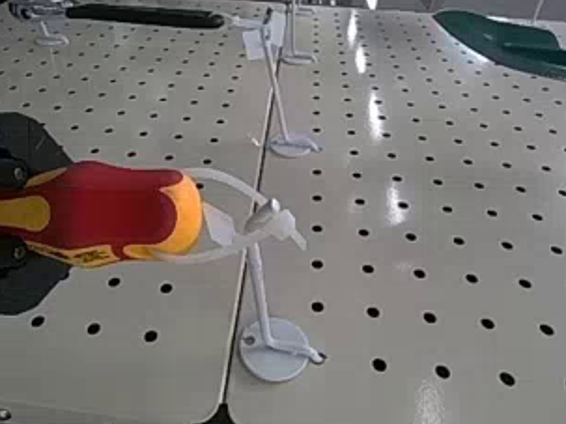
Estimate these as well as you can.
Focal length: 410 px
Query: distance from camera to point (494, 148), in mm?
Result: Somewhere near 339mm.
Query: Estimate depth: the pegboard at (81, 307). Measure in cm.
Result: I'd estimate 19.9cm.
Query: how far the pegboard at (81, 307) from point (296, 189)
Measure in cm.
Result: The distance is about 15.3cm.
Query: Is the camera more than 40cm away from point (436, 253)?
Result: Nope.
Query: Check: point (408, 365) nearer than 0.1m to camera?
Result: Nope.
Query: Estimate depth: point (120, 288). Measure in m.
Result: That's 0.210m.
